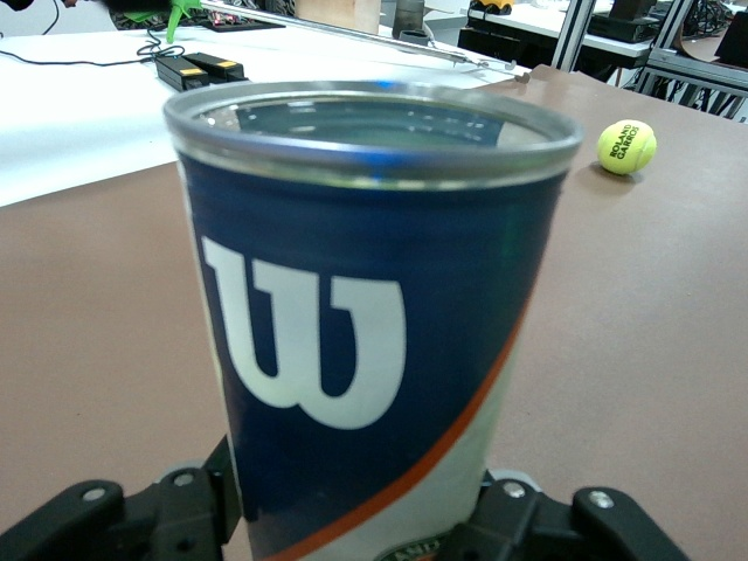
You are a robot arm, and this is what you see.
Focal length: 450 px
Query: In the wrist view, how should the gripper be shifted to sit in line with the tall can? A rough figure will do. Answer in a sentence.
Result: It needs 10 mm to the right and 81 mm up.
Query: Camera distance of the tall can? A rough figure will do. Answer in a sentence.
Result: I'd say 68 mm.
